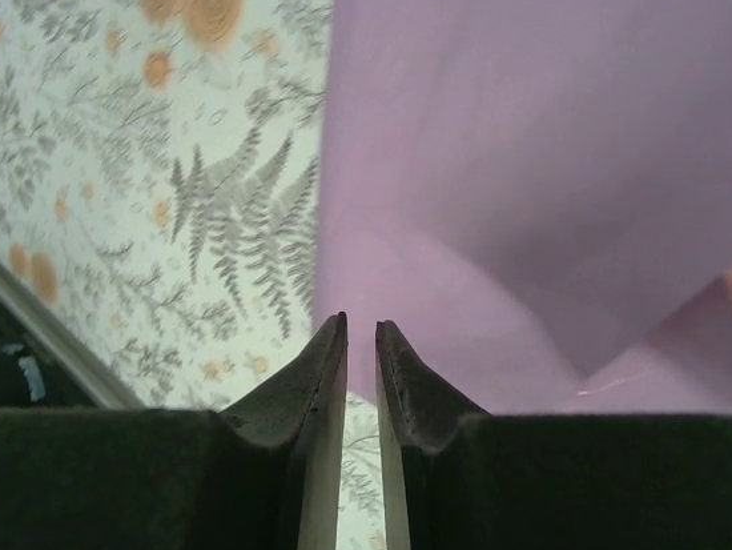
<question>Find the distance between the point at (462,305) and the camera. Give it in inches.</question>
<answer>About 8.2 in</answer>
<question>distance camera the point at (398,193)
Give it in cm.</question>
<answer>About 21.4 cm</answer>
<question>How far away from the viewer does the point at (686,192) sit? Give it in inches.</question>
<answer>About 6.2 in</answer>
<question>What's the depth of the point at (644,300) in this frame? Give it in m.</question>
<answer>About 0.169 m</answer>
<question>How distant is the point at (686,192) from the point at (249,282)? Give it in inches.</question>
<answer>About 7.9 in</answer>
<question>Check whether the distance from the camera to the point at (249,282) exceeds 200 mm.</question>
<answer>Yes</answer>
